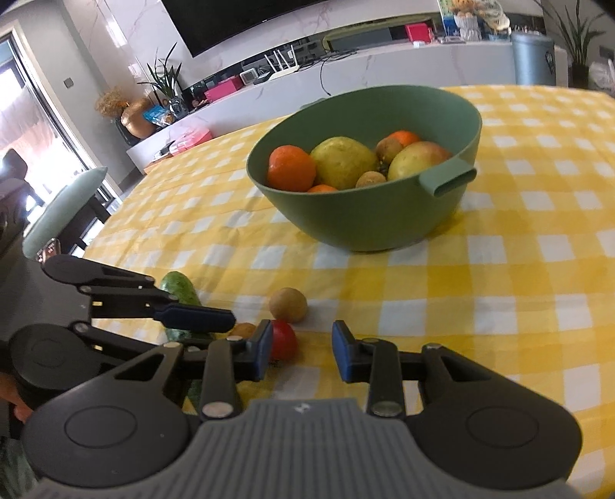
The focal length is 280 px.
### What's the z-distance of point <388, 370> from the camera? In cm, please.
7.6

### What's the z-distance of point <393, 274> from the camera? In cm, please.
19.8

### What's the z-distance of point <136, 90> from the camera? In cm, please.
189.5

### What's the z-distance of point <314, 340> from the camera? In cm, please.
18.9

